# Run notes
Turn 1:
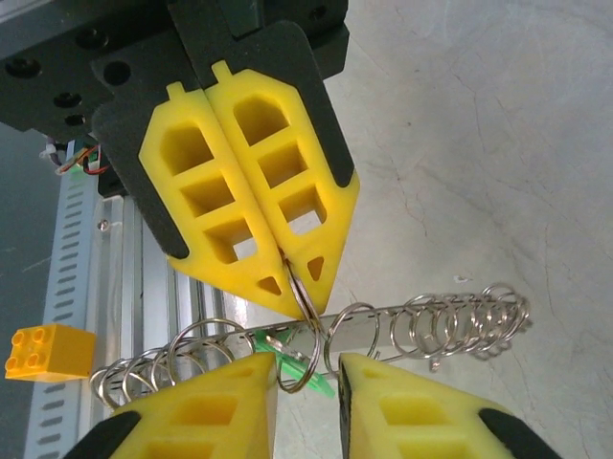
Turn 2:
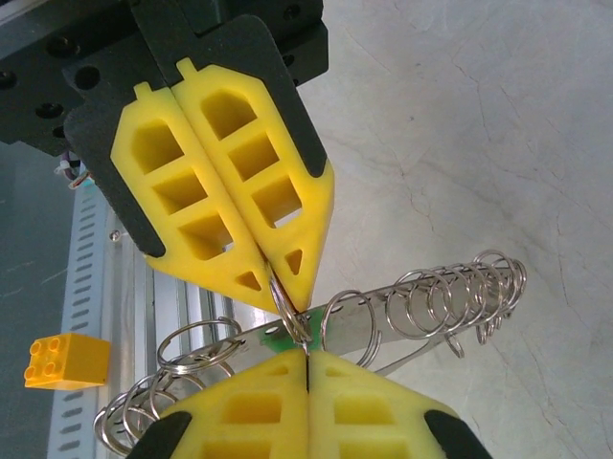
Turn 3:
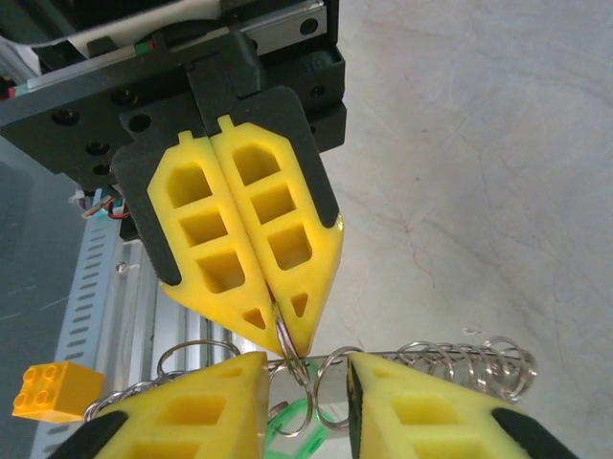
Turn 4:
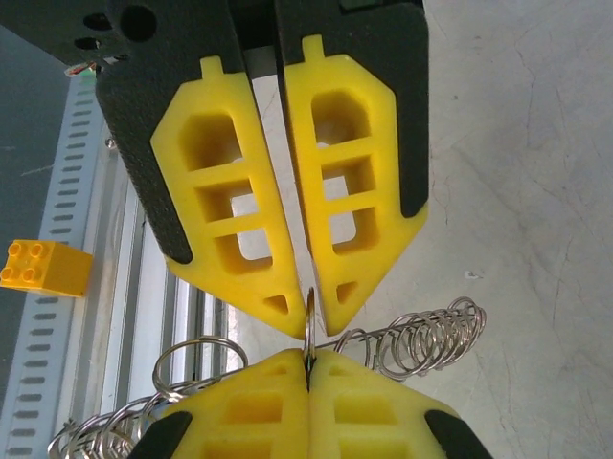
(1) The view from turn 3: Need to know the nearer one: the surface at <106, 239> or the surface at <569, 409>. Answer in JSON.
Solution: {"result": "surface at <569, 409>"}
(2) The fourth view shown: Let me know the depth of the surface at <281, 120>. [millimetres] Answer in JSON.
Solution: {"result_mm": 299}
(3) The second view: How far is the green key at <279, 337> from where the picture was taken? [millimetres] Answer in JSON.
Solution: {"result_mm": 108}
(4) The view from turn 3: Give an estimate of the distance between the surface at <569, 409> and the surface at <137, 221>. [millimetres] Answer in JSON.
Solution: {"result_mm": 247}
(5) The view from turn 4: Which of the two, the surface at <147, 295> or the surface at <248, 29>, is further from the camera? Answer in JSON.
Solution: {"result": "surface at <147, 295>"}
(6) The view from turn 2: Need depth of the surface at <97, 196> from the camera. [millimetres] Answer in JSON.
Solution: {"result_mm": 371}
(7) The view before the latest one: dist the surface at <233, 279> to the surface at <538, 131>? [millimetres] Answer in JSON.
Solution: {"result_mm": 330}
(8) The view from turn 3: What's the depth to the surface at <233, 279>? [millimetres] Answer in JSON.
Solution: {"result_mm": 102}
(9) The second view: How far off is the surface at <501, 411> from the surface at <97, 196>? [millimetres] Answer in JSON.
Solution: {"result_mm": 379}
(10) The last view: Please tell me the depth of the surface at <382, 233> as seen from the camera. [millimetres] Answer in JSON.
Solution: {"result_mm": 81}
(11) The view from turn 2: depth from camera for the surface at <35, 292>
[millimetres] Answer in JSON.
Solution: {"result_mm": 339}
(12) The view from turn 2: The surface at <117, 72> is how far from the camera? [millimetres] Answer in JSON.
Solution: {"result_mm": 89}
